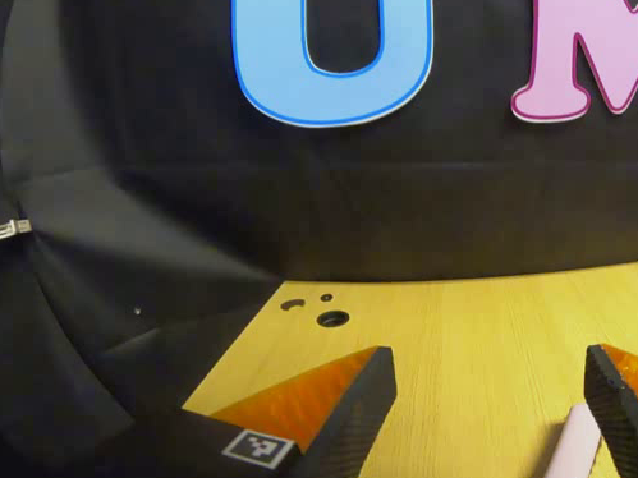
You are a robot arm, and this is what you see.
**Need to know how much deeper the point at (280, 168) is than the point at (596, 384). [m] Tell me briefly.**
0.475m behind.

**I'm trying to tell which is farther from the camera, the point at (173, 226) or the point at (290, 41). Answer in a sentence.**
The point at (173, 226) is the more distant one.

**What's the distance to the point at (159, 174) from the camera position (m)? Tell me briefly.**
Estimated at 0.650m.

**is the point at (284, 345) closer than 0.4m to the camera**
No

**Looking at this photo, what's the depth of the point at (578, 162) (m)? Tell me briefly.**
Somewhere near 0.461m.

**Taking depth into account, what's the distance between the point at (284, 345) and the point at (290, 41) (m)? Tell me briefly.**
Around 0.459m, point to point.

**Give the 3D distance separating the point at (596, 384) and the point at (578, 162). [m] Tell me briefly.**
approx 0.474m

